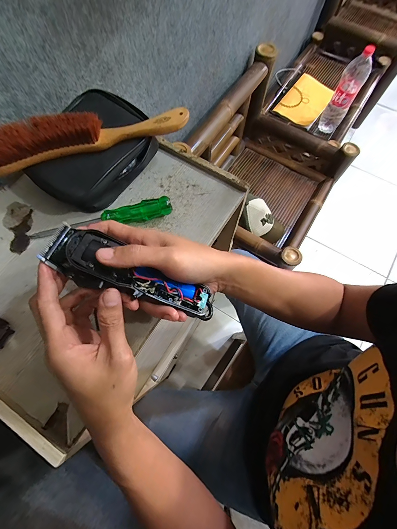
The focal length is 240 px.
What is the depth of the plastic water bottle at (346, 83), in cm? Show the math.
Opposite edges: (373, 44), (320, 132)
True size across the line of sight ≈ 42.3 cm
Size in pixels = sqrt((373 - 320)^2 + (132 - 44)^2) = 103 px
Distance = focal length * true size / size in pixels = 240 * 42.3 / 103 = 98.6 cm
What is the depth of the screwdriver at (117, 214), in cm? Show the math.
Opposite edges: (30, 238), (170, 201)
True size across the line of sight ≈ 19.7 cm
Size in pixels = sqrt((170 - 30)^2 + (238 - 201)^2) = 145 px
Distance = focal length * true size / size in pixels = 240 * 19.7 / 145 = 32.6 cm
